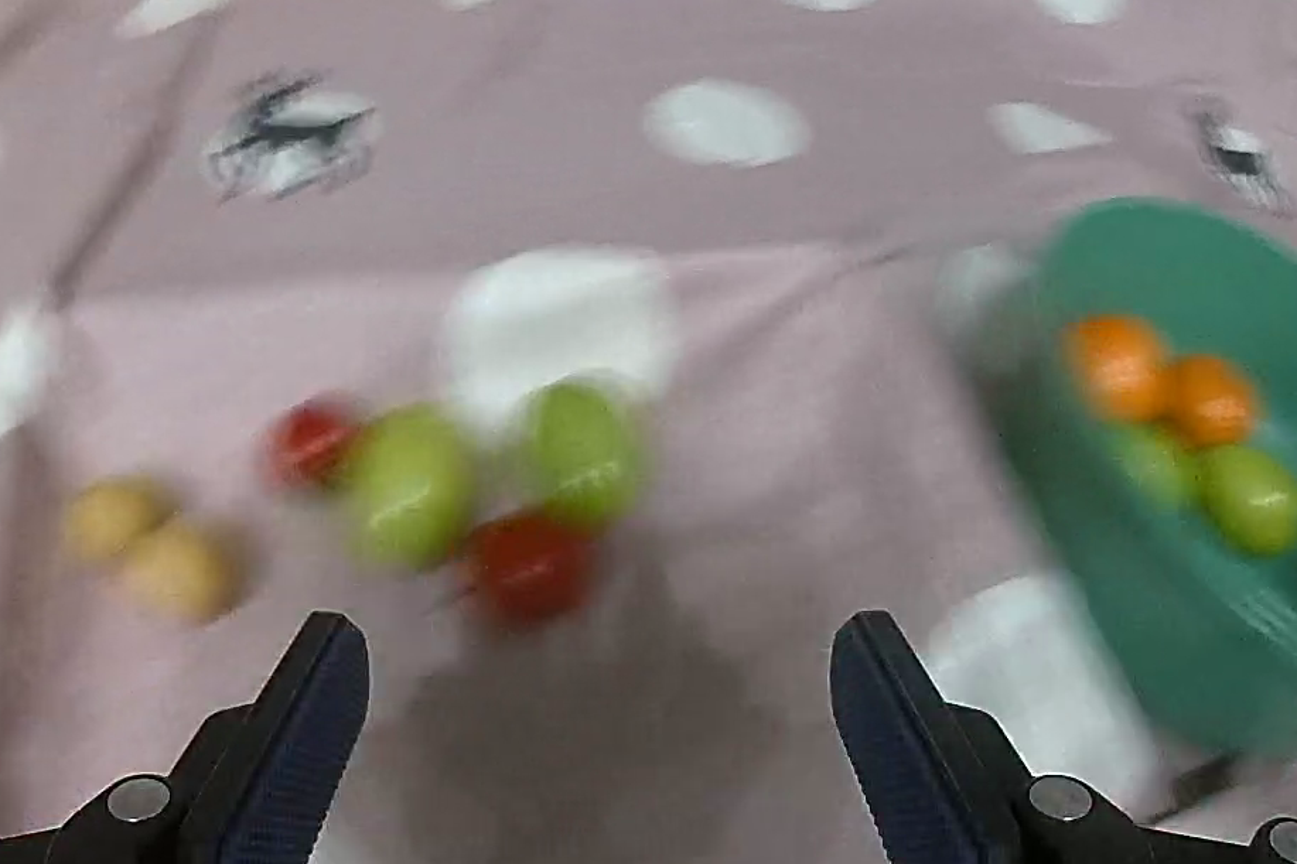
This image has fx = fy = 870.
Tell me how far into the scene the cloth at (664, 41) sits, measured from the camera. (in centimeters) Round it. around 44 centimeters
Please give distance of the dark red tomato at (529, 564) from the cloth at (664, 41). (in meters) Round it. around 0.33 meters
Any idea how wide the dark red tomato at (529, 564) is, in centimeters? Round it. around 3 centimeters
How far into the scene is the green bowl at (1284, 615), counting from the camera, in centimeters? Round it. around 15 centimeters
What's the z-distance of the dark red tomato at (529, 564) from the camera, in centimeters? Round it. around 21 centimeters
